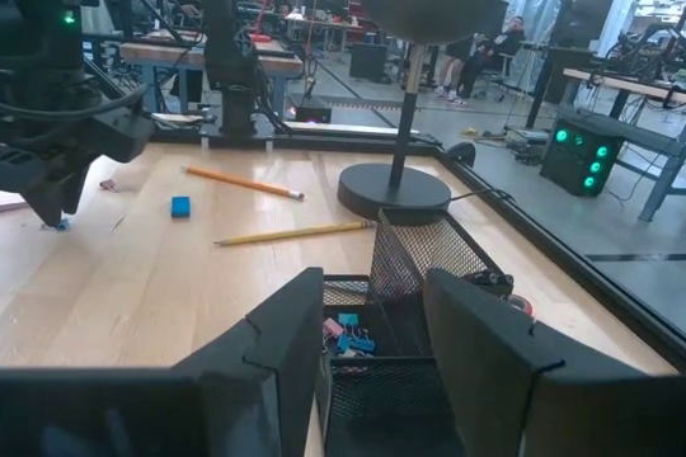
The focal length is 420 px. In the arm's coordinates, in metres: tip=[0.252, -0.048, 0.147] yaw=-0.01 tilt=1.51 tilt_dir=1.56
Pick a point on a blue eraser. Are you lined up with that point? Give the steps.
Blue eraser: at (182, 207)
Spot straight below the gripper: below the image
Gap right in the image ≈ -0.168 m
Gap up in the image ≈ 0.353 m
Image right, in the arm's axes = (cos(yaw), sin(yaw)) = (cos(-0.01), sin(-0.01)) = (1.000, -0.010)
Image up, in the arm's axes = (-sin(yaw), cos(yaw)) = (0.010, 1.000)
Move = gap right × image right + gap up × image up = -0.168 × (1.000, -0.010) + 0.353 × (0.010, 1.000) = (-0.164, 0.355) m
Target = tip + move = (0.252, -0.048) + (-0.164, 0.355) = (0.088, 0.307) m
Length of the move = √((-0.164)² + 0.355²) = 0.391 m
Lined up (within 0.02 m)? 0.391 ≥ 0.02, so no
